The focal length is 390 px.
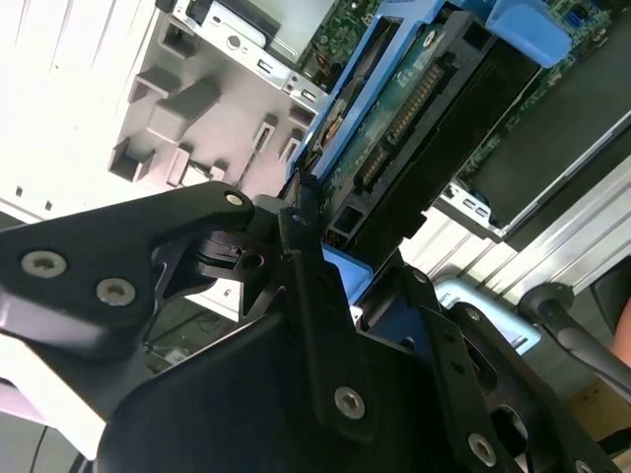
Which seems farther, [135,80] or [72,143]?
[72,143]

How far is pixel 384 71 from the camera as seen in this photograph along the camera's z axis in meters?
0.14

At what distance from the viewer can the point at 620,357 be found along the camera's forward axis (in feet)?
2.23

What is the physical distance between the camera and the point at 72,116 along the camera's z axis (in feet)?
1.56

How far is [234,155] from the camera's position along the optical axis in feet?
1.60

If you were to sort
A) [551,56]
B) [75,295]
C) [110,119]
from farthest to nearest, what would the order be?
[110,119], [551,56], [75,295]

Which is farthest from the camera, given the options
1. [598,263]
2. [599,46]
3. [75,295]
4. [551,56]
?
[598,263]

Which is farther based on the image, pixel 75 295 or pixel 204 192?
pixel 204 192

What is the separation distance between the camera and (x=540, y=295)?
0.60m

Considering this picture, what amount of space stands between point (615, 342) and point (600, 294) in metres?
0.11

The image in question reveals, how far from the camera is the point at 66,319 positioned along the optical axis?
0.06m

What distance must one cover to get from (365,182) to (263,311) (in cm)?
5.4

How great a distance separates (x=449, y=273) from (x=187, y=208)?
54.9cm

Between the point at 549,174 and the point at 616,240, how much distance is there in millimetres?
319

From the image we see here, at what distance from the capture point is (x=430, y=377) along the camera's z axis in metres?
0.09

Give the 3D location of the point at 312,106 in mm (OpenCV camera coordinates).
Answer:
(-2, -96, 297)

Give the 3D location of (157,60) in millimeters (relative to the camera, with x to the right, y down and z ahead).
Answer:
(-176, -194, 434)

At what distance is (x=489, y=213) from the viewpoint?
34.0 cm

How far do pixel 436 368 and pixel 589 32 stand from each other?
0.47 metres

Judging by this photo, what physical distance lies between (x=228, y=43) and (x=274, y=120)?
0.19m

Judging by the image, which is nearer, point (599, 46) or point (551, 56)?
point (551, 56)

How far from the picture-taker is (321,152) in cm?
17.5

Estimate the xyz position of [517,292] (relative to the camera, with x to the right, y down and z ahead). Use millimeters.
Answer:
(317, 92, 607)
